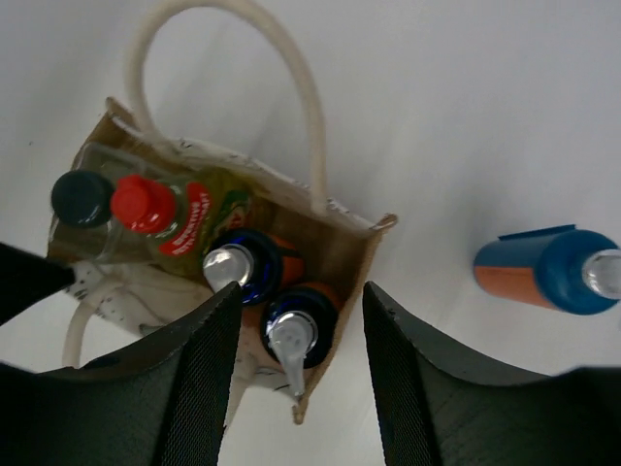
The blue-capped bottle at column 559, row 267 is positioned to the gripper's right.
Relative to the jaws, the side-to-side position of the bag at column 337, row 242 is 3.1 centimeters right.
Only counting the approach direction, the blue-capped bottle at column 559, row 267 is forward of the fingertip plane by 5.6 centimeters.
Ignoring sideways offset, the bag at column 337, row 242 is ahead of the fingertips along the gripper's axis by 16.5 centimeters.
